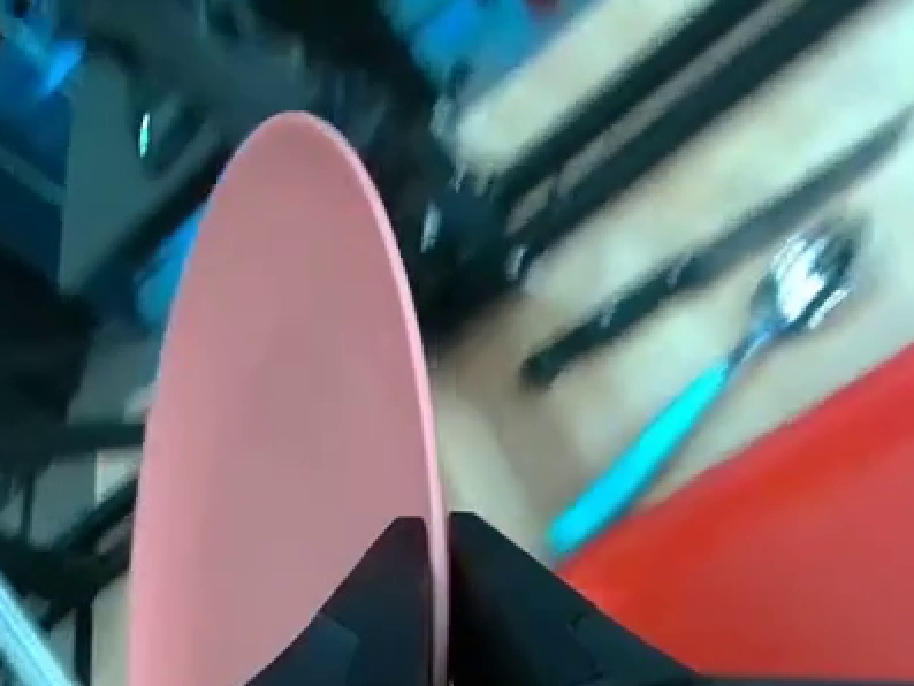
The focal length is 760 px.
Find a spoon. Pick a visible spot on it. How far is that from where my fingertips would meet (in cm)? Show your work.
Where the fingertips would meet: at (432, 544), depth ≈ 10.9 cm
Spoon: at (802, 288), depth ≈ 33.9 cm
Ahead = object depth − fingertip depth = 33.9 − 10.9 = 23.0 cm
Right of the fingertips ≈ 19.0 cm
Down from the fingertips ≈ -7.6 cm
Total distance = √(ahead² + right² + down²) = √(23.0² + 19.0² + (-7.6)²) = 30.8 cm
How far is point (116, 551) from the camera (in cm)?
57.3
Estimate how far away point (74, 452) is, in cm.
47.4
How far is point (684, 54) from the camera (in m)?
0.448
